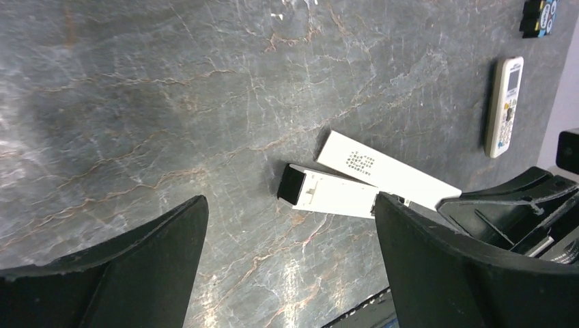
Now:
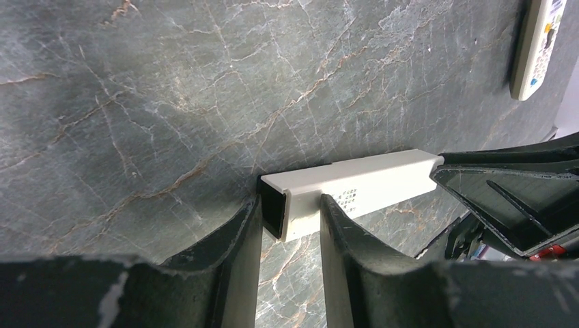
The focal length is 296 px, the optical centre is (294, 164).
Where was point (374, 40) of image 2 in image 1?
[386, 90]
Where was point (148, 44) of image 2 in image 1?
[275, 66]
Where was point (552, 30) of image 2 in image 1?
[510, 109]
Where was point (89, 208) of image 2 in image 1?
[225, 145]
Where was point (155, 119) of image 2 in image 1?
[268, 105]
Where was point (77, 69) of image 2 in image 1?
[245, 71]
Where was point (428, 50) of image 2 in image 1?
[421, 104]
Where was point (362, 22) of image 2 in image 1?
[380, 78]
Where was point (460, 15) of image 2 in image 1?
[443, 86]
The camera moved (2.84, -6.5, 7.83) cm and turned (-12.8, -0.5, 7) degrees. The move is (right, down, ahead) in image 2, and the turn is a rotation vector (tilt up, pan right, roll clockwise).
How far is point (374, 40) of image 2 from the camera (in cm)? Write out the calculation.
Match in image 1: (386, 90)
Lens distortion: small
With the camera's turn undone = (386, 90) rotated by (12.8, 0.5, -7) degrees = (383, 2)
Shift in y = 2 - 40 = -38 px
Pixels from centre = 2 - 164 = -162 px
Depth = (focal length · move down - pixels from centre · move ahead) / shift = (296 · (-6.5) - (-162) · 7.83) / (-38) = (-1924 - (-1268.46)) / (-38) = -655.54 / (-38) = 17.3 cm
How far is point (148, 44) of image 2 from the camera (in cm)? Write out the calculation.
Match in image 1: (275, 66)
Lens distortion: small
With the camera's turn undone = (275, 66) rotated by (12.8, 0.5, -7) degrees = (258, -11)
Shift in x = 258 - 148 = 110 px
Pixels from centre = 258 - 294 = -36 px
Depth = (focal length · move right - pixels from centre · move ahead) / shift = (296 · 2.84 - (-36) · 7.83) / 110 = (840.64 - (-281.88)) / 110 = 1122.52 / 110 = 10.2 cm
